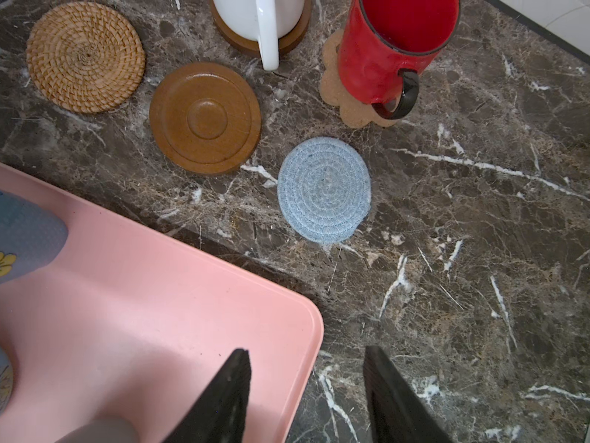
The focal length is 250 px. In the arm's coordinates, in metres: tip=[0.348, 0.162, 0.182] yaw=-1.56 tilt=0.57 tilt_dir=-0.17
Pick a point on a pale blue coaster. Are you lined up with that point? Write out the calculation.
Pale blue coaster: at (324, 190)
Where the gripper would land: (287, 288)
Error right in the picture ≈ 0.040 m
Error up in the picture ≈ 0.096 m
Picture right, in the arm's axes = (cos(yaw), sin(yaw)) = (cos(-1.56), sin(-1.56)) = (0.011, -1.000)
Picture up, in the arm's axes = (-sin(yaw), cos(yaw)) = (1.000, 0.011)
Move = error right × picture right + error up × picture up = 0.040 × (0.011, -1.000) + 0.096 × (1.000, 0.011) = (0.096, -0.039) m
Goal = tip + move = (0.348, 0.162) + (0.096, -0.039) = (0.444, 0.123) m
Distance to move = √(0.096² + (-0.039)²) = 0.104 m
Lined up (within 0.02 m)? 0.104 ≥ 0.02, so no
